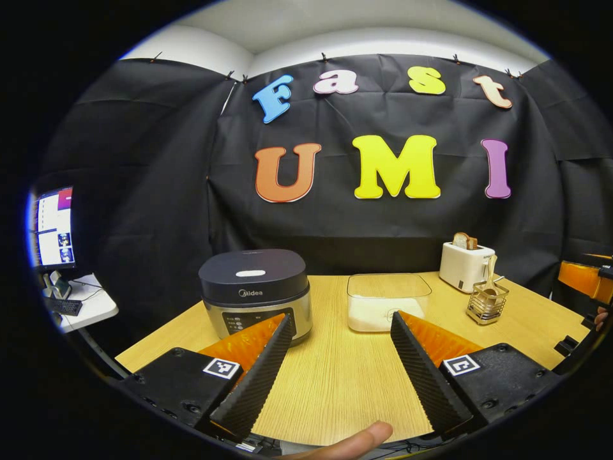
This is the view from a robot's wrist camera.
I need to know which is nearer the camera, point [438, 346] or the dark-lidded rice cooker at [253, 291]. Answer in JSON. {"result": "point [438, 346]"}
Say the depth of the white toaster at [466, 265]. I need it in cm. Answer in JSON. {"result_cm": 45.6}
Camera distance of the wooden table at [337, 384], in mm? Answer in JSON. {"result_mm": 220}
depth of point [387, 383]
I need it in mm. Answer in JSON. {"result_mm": 201}
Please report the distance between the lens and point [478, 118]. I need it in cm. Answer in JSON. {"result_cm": 48.6}
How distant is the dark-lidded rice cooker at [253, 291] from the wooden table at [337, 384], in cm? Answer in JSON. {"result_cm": 20.9}
